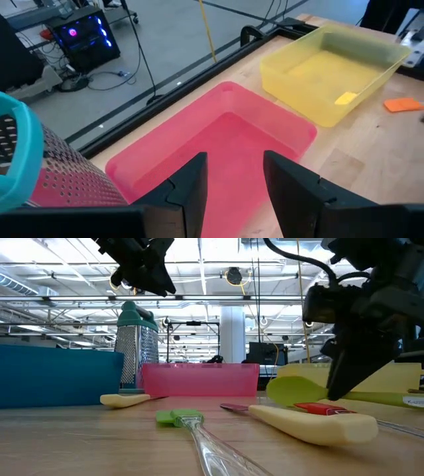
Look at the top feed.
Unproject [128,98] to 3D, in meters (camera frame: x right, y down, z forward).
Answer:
(-0.738, -0.201, 1.863)

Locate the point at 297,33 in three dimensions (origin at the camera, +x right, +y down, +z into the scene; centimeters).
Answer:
(23.9, -24.8, 60.5)

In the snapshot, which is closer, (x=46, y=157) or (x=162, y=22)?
(x=46, y=157)

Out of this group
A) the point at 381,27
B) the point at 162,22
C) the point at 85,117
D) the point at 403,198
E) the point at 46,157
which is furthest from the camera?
the point at 162,22

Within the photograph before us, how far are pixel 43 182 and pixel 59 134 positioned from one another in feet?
5.862

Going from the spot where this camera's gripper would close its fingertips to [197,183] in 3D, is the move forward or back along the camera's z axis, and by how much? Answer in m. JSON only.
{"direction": "back", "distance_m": 0.033}

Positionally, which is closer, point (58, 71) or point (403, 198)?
point (403, 198)

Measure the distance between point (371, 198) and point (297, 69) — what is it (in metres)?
0.322

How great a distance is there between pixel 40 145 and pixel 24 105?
5.6 cm

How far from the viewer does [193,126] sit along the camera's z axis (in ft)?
1.278

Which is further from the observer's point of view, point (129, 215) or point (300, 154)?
point (300, 154)

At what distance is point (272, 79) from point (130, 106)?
157.0 centimetres

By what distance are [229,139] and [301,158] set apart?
12.5 centimetres

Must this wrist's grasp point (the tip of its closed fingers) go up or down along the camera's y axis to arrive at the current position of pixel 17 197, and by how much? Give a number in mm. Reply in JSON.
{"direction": "down", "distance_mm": 30}

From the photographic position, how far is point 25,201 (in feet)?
0.479

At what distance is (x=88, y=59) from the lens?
2.182 m

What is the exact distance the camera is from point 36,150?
0.504 ft

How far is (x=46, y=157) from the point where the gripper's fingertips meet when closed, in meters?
0.166

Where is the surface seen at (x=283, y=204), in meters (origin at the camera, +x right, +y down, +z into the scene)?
(0.027, 0.032, 0.083)

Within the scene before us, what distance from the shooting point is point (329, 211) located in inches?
2.17

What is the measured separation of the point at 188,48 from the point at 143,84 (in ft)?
2.419

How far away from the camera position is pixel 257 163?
1.151 feet

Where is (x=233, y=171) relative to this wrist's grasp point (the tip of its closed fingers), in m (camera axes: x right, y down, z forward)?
(0.022, 0.062, 0.234)

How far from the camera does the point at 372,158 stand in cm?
34.3

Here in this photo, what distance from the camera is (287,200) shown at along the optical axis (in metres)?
0.079

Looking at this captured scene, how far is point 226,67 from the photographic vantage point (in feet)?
1.784

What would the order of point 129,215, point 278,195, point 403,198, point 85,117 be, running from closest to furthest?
point 129,215, point 278,195, point 403,198, point 85,117
